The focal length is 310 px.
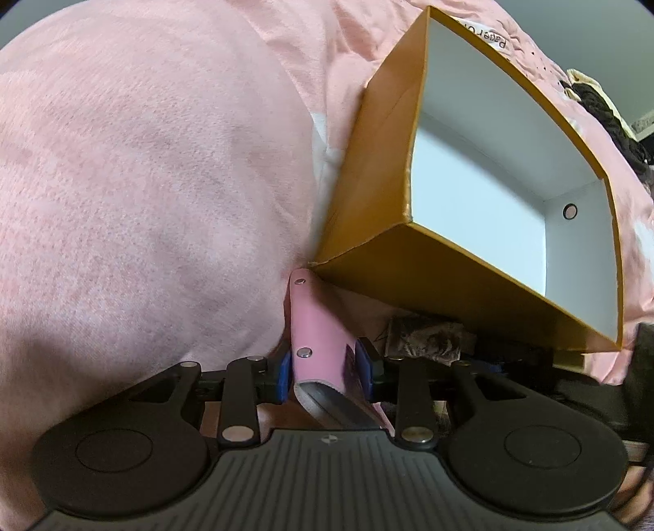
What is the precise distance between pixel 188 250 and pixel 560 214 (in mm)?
432

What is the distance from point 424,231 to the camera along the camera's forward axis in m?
0.115

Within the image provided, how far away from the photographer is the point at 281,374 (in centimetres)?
10.6

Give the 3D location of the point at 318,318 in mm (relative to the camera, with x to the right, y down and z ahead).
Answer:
(-5, 23, 149)

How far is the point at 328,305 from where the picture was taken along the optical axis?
164mm

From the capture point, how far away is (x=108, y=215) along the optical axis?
64 mm

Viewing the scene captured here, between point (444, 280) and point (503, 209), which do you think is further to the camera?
point (503, 209)

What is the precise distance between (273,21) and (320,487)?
25.1 cm

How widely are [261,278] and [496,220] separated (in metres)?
0.284

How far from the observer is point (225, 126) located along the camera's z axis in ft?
0.331

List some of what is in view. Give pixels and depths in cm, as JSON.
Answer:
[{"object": "empty orange box", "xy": [458, 286], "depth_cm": 15.8}]

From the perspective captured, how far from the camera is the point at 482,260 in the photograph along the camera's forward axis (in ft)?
0.409

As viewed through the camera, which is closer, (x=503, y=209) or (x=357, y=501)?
(x=357, y=501)

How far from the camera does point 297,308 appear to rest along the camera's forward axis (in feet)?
0.507

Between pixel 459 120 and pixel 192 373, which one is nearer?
pixel 192 373

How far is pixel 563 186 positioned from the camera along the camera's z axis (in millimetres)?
302

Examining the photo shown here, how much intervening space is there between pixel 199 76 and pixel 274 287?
0.101 m

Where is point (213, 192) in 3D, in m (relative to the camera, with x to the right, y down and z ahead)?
(-0.040, -0.028, 0.097)
